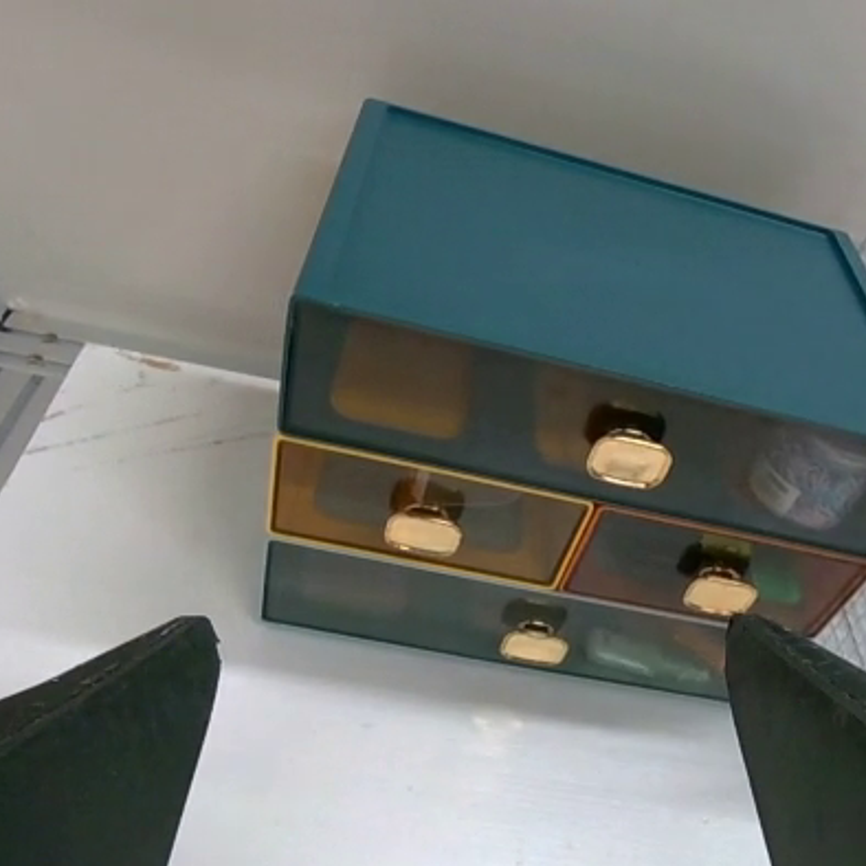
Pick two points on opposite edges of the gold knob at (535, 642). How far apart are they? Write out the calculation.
Physical size ≈ 3.9 cm
Edge pixels: (504, 636), (569, 649)
Size in the image = √((569 − 504)² + (649 − 636)²) = 66 px
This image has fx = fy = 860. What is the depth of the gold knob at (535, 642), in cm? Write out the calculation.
Depth = focal length × physical size ÷ size in the image = 860 × 3.9 ÷ 66 = 50.8 cm
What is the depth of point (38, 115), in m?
0.572
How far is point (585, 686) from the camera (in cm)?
55.2
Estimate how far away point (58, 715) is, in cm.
9.8
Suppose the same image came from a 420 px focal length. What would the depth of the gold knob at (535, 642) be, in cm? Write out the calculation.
Depth = focal length × physical size ÷ size in the image = 420 × 3.9 ÷ 66 = 24.8 cm
